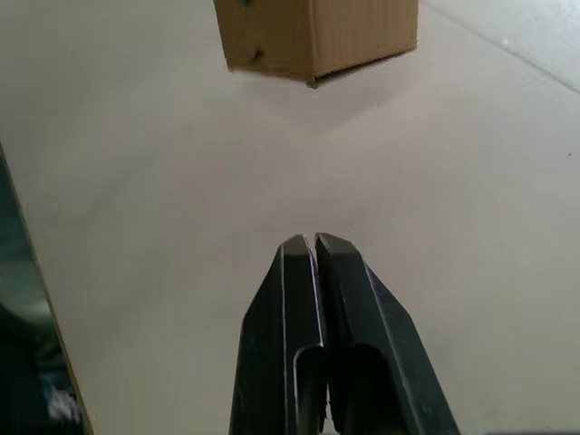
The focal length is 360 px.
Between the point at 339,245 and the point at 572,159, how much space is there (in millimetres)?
190

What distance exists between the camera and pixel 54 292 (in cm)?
19.2

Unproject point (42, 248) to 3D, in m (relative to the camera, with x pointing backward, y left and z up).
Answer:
(-0.206, 0.142, -0.018)

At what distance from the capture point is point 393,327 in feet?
0.210

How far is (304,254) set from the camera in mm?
80

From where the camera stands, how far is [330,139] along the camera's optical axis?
219mm

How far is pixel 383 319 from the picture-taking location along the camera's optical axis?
0.065 meters

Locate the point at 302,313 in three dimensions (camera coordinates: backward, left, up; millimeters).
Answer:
(-66, -3, -18)

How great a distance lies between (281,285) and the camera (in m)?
0.071

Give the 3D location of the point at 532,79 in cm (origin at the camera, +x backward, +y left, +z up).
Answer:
(-23.1, -16.1, 9.2)

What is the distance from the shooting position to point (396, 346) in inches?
2.41

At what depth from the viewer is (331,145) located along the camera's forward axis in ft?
0.713

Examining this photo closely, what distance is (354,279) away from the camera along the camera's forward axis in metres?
0.071
